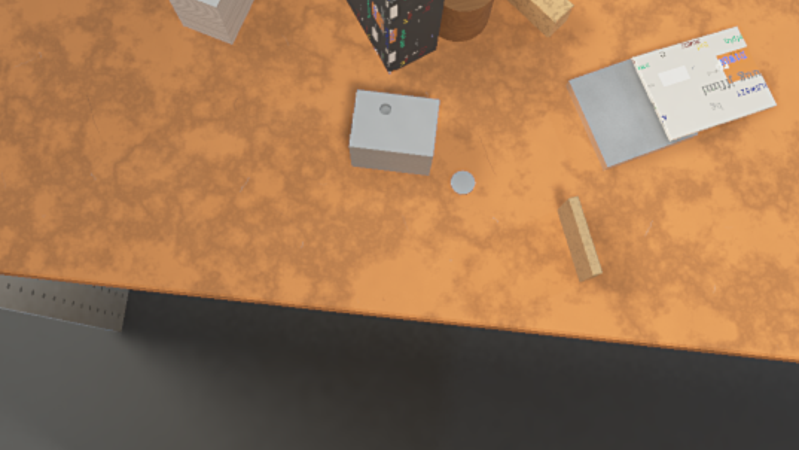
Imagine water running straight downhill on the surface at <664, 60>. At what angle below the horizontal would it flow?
9 degrees
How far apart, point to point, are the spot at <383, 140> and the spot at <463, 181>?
8.4 cm
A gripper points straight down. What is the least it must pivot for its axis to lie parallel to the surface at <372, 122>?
90 degrees
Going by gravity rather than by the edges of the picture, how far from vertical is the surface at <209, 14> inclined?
0 degrees
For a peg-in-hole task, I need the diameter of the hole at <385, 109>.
0.9 cm
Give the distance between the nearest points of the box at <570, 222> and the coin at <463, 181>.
6.7 cm
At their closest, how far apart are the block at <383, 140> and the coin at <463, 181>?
1.8 cm
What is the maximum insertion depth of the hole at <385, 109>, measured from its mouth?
0.5 cm
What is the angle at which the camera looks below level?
79 degrees
